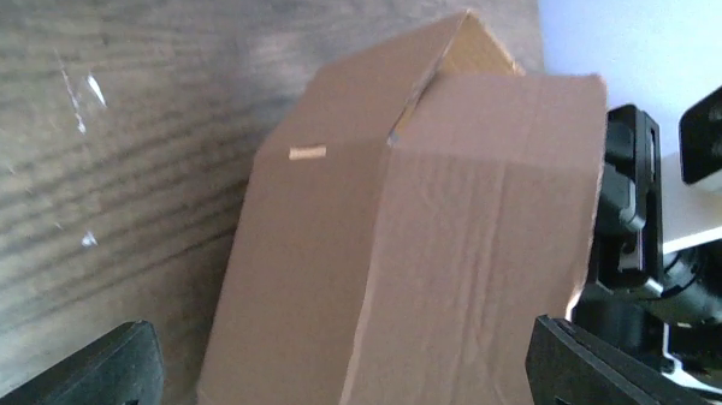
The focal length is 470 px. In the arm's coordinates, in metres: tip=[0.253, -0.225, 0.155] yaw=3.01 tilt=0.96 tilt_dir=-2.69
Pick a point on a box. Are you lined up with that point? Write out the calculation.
Box: at (421, 204)
Spot straight below the gripper: (69, 272)
Error right in the image: about 0.049 m
Error up in the image: about 0.028 m
Image right, in the arm's axes = (cos(yaw), sin(yaw)) = (cos(3.01), sin(3.01)) = (-0.991, 0.131)
Image up, in the arm's axes = (-sin(yaw), cos(yaw)) = (-0.131, -0.991)
Move = error right * image right + error up * image up = 0.049 * (-0.991, 0.131) + 0.028 * (-0.131, -0.991) = (-0.052, -0.021) m
Target = tip + move = (0.253, -0.225) + (-0.052, -0.021) = (0.201, -0.246) m
Distance to move = sqrt((-0.052)^2 + (-0.021)^2) = 0.056 m
Lined up (within 0.02 m)? 0.056 >= 0.02, so no
